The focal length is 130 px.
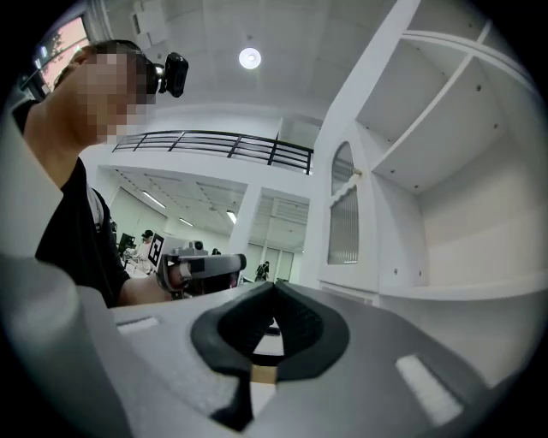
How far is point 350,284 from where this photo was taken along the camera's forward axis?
0.294 meters

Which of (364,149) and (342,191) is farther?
(342,191)

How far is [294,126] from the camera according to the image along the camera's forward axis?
142.74 inches

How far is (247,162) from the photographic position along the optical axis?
6.920 ft

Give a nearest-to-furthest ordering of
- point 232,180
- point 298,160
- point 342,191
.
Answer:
1. point 342,191
2. point 232,180
3. point 298,160

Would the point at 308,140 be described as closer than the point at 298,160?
No

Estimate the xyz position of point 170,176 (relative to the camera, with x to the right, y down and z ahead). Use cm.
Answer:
(-217.4, -85.7, 220.9)

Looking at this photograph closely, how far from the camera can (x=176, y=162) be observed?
205.8cm

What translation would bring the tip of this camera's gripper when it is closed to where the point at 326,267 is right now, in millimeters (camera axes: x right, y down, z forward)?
(203, 136, 343)

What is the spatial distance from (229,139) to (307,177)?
6.239 feet

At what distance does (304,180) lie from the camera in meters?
2.080

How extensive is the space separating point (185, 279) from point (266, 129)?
3886 millimetres

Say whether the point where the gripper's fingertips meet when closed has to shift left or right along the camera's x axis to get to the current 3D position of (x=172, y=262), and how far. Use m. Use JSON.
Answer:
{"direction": "left", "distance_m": 0.156}

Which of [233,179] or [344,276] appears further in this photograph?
[233,179]

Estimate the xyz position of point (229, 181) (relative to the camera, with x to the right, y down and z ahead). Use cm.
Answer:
(-73.3, -58.7, 201.2)

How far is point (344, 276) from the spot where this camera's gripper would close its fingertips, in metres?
0.327

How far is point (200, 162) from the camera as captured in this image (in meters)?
2.069

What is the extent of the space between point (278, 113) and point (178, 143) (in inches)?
108.64

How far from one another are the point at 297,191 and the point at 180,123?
168.50 inches

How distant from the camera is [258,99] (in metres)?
2.835

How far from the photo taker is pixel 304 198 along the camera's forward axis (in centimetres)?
201.8

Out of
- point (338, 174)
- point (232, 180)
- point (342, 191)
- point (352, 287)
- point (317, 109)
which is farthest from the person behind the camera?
point (317, 109)

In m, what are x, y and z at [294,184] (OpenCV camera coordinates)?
(0.314, -0.536, 2.030)

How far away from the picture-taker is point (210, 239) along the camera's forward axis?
5686mm

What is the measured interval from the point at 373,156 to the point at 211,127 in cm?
410.6

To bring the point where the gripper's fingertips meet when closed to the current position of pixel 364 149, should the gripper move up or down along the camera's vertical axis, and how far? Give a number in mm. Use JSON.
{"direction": "up", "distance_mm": 289}

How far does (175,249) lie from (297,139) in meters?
4.867
